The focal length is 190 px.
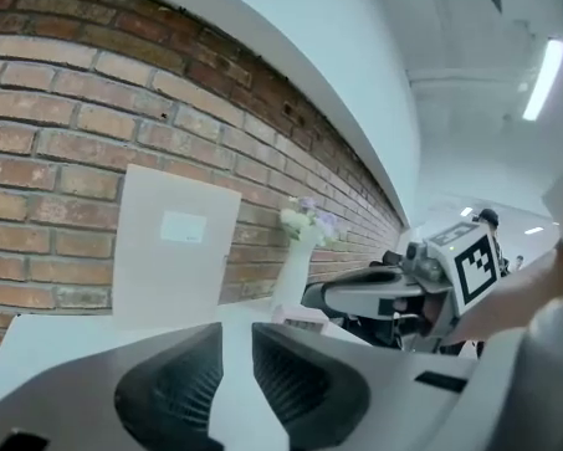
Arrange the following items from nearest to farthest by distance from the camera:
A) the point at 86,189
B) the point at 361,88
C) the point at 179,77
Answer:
the point at 86,189 < the point at 179,77 < the point at 361,88

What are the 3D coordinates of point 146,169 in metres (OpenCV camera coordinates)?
(-0.219, -0.096, 0.251)

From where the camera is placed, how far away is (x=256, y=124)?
49.1 centimetres

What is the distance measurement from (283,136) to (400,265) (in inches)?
19.75

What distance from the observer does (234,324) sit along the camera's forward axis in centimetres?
44.0

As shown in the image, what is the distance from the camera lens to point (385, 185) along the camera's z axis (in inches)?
51.26

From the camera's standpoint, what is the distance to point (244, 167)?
0.487m

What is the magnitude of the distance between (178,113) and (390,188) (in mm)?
1410

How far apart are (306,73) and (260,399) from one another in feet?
2.451

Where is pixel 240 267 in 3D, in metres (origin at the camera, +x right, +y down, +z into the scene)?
(-0.120, 0.128, 0.547)

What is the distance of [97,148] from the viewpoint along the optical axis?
0.224 m

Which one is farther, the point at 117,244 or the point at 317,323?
the point at 317,323

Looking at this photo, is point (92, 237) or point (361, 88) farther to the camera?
point (361, 88)

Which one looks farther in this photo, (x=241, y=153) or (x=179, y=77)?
(x=241, y=153)

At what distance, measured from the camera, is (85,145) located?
206 mm

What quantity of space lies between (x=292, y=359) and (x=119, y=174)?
395 mm

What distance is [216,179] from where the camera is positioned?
43.2 centimetres

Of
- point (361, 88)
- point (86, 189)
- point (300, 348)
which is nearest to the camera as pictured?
point (300, 348)

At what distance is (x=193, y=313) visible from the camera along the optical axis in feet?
1.252

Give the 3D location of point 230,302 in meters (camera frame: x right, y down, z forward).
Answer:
(-0.151, 0.242, 0.544)

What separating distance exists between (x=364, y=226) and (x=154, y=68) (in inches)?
56.20

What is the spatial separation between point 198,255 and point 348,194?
2.924ft

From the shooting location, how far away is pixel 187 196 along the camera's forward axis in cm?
31.7
